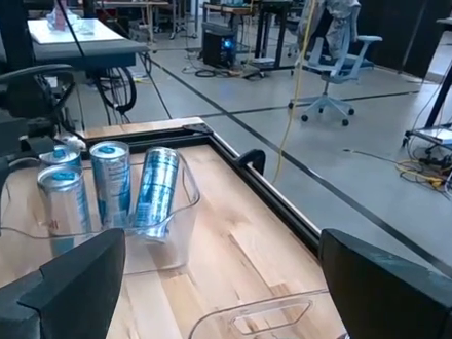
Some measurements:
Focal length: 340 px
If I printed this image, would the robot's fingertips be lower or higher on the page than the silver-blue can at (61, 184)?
lower
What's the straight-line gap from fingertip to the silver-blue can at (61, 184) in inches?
12.1
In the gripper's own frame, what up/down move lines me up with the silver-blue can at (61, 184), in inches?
2.9 down
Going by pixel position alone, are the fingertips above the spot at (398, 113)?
no
